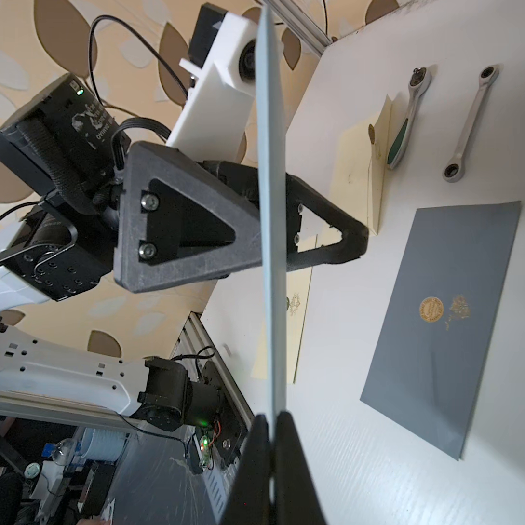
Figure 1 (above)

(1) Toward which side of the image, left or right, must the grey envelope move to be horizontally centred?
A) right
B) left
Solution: B) left
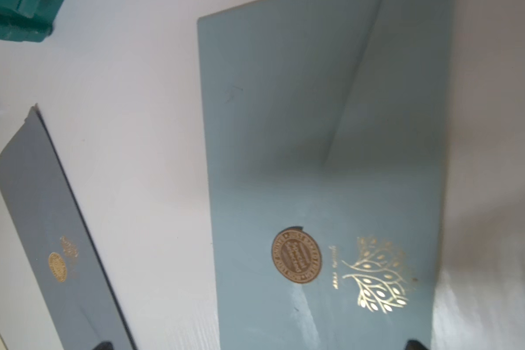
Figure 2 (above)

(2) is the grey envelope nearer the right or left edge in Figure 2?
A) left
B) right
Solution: A) left
